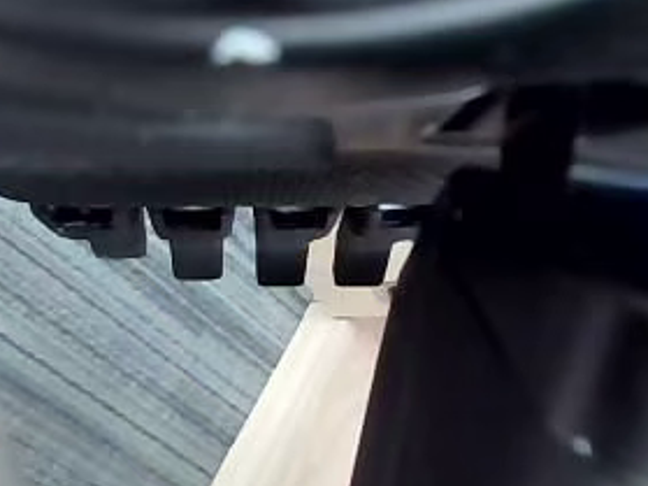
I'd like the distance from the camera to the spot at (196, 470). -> 65.4 cm.
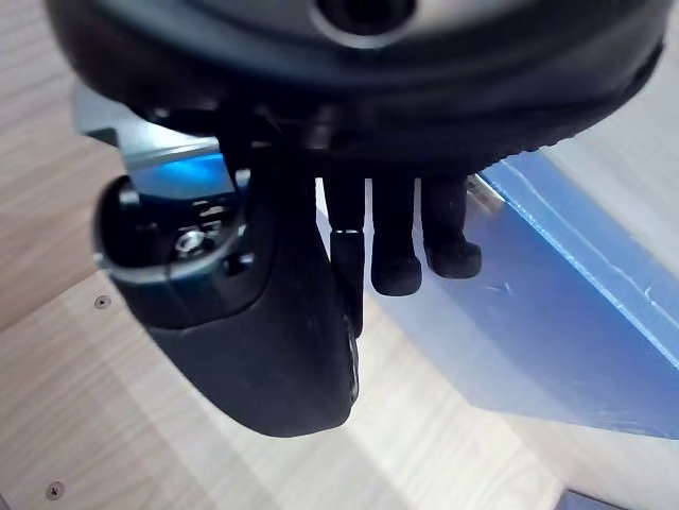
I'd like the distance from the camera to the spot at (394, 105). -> 4.6 cm.
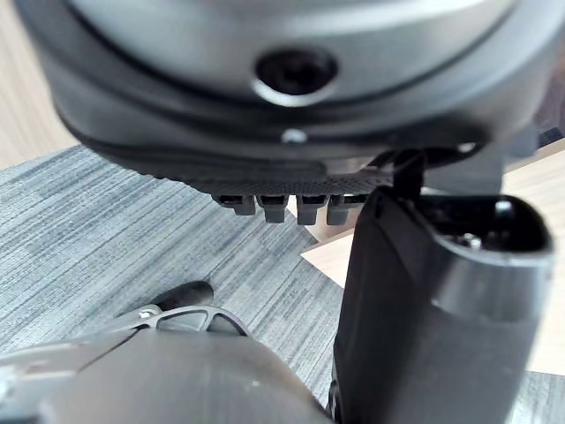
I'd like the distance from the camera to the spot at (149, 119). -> 4.9 cm.
